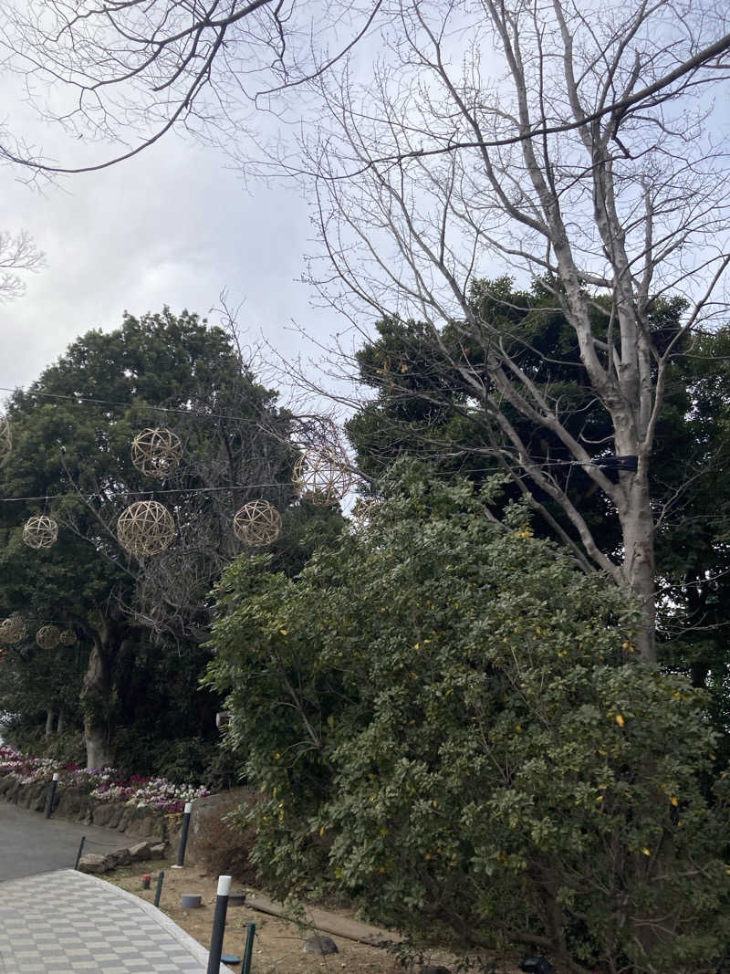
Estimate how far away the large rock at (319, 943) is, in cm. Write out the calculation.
Endpoints: (304, 941), (338, 951)
Actual size ≈ 34.4 cm
Size in the image = √((338 − 304)² + (951 − 941)²) = 35 px
Focal length ≈ 780 px
Distance from the camera = focal length × actual size / size in the image = 780 × 34.4 / 35 = 766.6 cm
